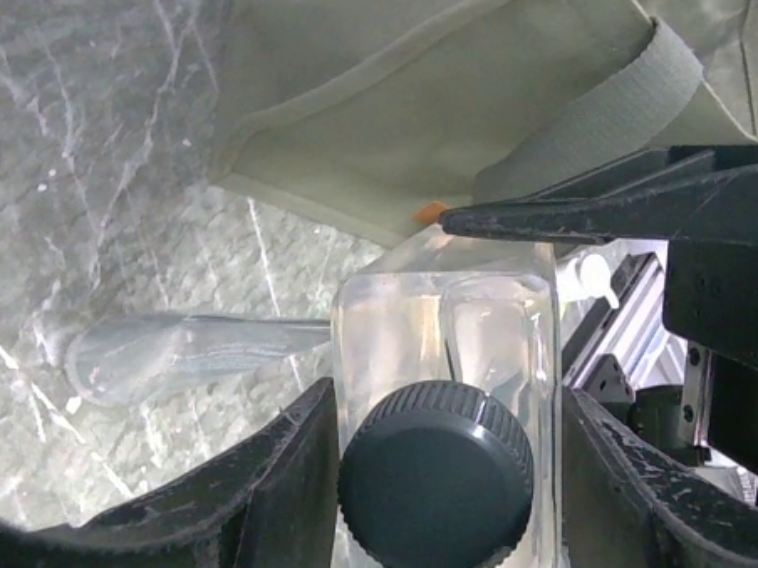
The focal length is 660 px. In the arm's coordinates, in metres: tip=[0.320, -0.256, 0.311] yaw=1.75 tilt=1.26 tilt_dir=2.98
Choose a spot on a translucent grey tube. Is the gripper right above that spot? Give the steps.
Translucent grey tube: at (133, 359)
Going straight down, the gripper lands at: (69, 434)
Error right in the picture: about -0.009 m, after correcting for the viewing angle (in raw pixels, the point is right of the landing spot)
Error up in the picture: about 0.027 m
Picture right, in the arm's axes = (cos(yaw), sin(yaw)) = (cos(1.75), sin(1.75)) = (-0.178, 0.984)
Picture up, in the arm's axes = (-sin(yaw), cos(yaw)) = (-0.984, -0.178)
Move = error right * picture right + error up * picture up = -0.009 * (-0.178, 0.984) + 0.027 * (-0.984, -0.178) = (-0.025, -0.014) m
Target = tip + move = (0.320, -0.256) + (-0.025, -0.014) = (0.295, -0.270) m
Length of the move = sqrt((-0.025)^2 + (-0.014)^2) = 0.029 m
Lined up (within 0.02 m)? 0.029 >= 0.02, so no
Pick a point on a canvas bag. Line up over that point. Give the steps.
Canvas bag: at (426, 52)
Going straight down, the gripper lands at: (69, 434)
Error right in the picture: about 0.069 m
Error up in the picture: about 0.169 m
Picture right, in the arm's axes = (cos(yaw), sin(yaw)) = (cos(1.75), sin(1.75)) = (-0.178, 0.984)
Picture up, in the arm's axes = (-sin(yaw), cos(yaw)) = (-0.984, -0.178)
Move = error right * picture right + error up * picture up = 0.069 * (-0.178, 0.984) + 0.169 * (-0.984, -0.178) = (-0.179, 0.038) m
Target = tip + move = (0.320, -0.256) + (-0.179, 0.038) = (0.141, -0.218) m
Length of the move = sqrt((-0.179)^2 + 0.038^2) = 0.183 m
Lined up before the move (within 0.02 m)? 0.183 >= 0.02, so no
